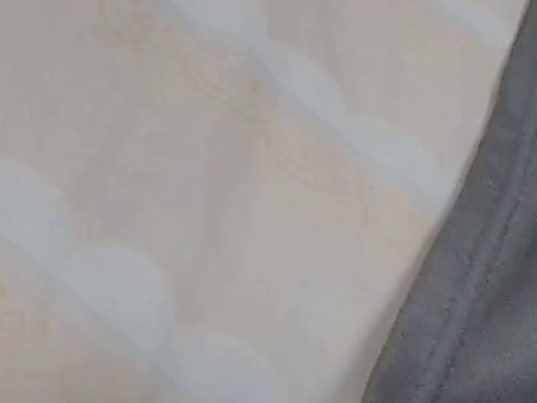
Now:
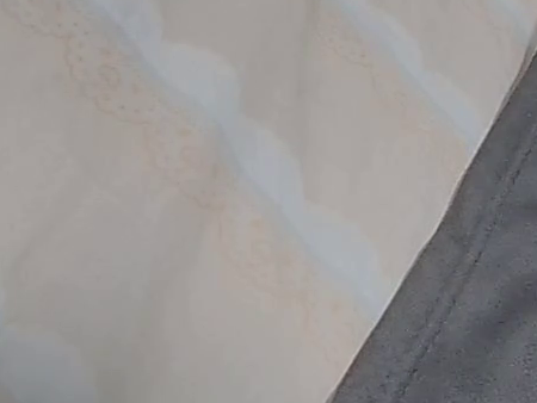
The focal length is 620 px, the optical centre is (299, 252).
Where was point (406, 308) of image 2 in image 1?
[462, 194]
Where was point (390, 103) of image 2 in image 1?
[413, 19]
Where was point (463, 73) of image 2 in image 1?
out of view
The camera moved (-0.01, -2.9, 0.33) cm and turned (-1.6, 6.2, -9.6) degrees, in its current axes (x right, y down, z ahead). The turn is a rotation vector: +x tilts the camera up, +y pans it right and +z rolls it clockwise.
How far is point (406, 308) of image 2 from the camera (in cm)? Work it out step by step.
In image 1: (462, 194)
Lens distortion: small
Corrected for the turn = (462, 194) rotated by (1.6, -6.2, 9.6) degrees = (401, 200)
Disparity in y = 200 − 308 = -108 px
Pixels from centre = 200 − 252 = -52 px
Depth = (focal length × move down − pixels from centre × move ahead) ÷ disparity = (620 × (-2.9) − (-52) × 0.33) ÷ (-108) = (-1798 − (-17.16)) ÷ (-108) = -1780.84 ÷ (-108) = 16.5 cm
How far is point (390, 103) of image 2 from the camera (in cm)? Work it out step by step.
In image 1: (413, 19)
Lens distortion: too large to triangulate
Depth by eye ≈ 19.2 cm
